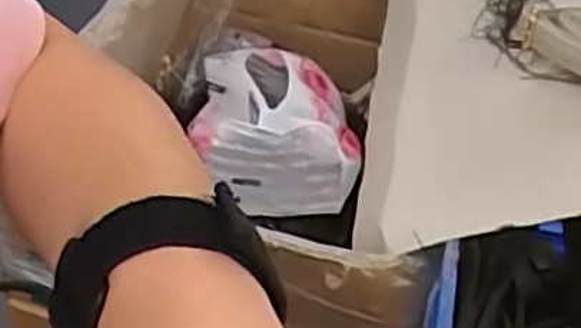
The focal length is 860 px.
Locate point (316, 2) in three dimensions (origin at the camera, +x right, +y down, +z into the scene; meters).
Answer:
(0.024, -0.149, 0.792)

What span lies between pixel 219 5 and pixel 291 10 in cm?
8.3

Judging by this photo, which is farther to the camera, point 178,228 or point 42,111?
point 42,111

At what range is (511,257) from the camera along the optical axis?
111.5 centimetres

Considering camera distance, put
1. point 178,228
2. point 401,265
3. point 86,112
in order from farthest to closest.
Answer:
point 401,265 → point 86,112 → point 178,228

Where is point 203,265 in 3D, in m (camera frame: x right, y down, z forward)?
(-0.024, 0.028, 0.236)

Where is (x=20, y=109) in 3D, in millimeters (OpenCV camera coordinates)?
(-92, -18, 292)

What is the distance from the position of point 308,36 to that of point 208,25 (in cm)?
11.0

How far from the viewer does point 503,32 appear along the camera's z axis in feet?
1.771

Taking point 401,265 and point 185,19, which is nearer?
point 401,265

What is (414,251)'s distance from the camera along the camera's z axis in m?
0.428

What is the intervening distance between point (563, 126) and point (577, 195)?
77 millimetres

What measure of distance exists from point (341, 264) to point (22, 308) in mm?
227

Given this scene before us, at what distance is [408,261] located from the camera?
431mm

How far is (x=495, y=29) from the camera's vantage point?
1.768 feet

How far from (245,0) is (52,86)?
536 millimetres

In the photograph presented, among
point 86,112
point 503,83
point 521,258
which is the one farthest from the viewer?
point 521,258

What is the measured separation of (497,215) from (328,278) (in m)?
0.089

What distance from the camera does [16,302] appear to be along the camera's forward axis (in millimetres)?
541

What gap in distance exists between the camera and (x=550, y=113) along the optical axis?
48.3cm

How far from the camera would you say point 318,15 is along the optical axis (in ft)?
2.614

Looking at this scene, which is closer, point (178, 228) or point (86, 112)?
point (178, 228)

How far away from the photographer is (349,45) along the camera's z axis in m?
0.807
